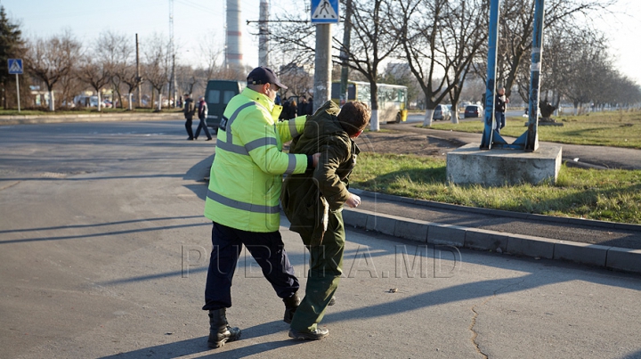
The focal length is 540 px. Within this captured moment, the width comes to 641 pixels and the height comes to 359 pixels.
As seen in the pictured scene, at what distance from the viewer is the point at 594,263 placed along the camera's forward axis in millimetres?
5512

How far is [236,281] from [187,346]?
134 cm

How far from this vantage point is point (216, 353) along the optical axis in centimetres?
346

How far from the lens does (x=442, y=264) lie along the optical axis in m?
5.53

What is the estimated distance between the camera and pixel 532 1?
63.5ft

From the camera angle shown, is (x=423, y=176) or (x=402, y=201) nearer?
(x=402, y=201)

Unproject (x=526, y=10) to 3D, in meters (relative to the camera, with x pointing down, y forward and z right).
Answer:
(-6.20, 19.72, 7.55)

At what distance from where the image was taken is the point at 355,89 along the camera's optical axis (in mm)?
36031

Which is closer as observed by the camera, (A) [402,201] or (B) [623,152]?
(A) [402,201]

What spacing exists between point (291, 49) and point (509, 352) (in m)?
18.7

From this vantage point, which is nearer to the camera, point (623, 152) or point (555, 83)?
point (623, 152)

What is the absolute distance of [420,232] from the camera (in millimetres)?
6645

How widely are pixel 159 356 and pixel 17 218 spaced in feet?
16.3

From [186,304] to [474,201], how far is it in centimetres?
489

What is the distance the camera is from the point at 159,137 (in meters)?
21.0

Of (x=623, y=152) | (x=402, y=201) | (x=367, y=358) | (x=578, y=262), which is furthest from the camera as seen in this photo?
(x=623, y=152)

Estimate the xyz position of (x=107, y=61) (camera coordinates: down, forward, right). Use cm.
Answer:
(-1094, 4972, -1970)

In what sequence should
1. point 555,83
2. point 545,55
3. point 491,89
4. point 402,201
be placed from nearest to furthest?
point 402,201 < point 491,89 < point 545,55 < point 555,83

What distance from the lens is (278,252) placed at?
368 centimetres

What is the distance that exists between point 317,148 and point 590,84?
51406mm

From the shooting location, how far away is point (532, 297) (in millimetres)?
4480

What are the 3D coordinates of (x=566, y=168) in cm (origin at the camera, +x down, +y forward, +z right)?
(-21, 1053, 482)

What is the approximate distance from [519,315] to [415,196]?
4.46m
